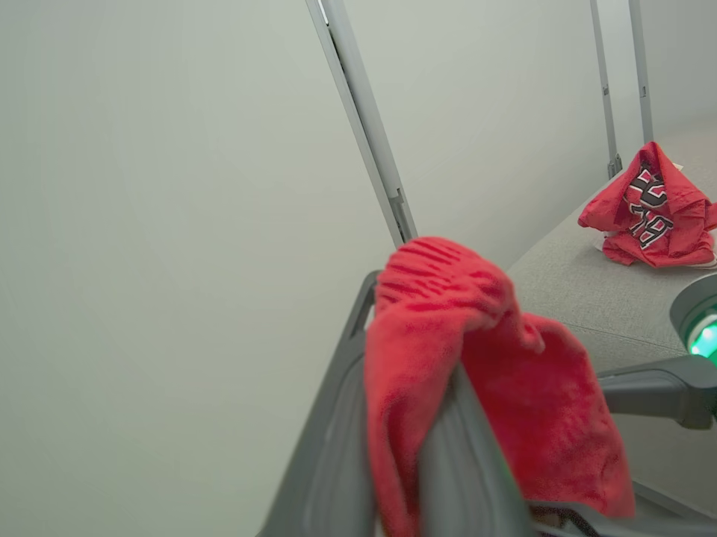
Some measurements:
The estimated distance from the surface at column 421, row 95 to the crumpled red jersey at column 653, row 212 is 541 millimeters.
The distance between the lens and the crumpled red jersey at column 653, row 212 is 422 millimeters.
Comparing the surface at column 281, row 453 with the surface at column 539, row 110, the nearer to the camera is the surface at column 281, row 453.
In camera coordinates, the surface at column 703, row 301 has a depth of 141 millimeters.
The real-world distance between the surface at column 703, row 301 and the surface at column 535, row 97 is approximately 1103 millimeters.
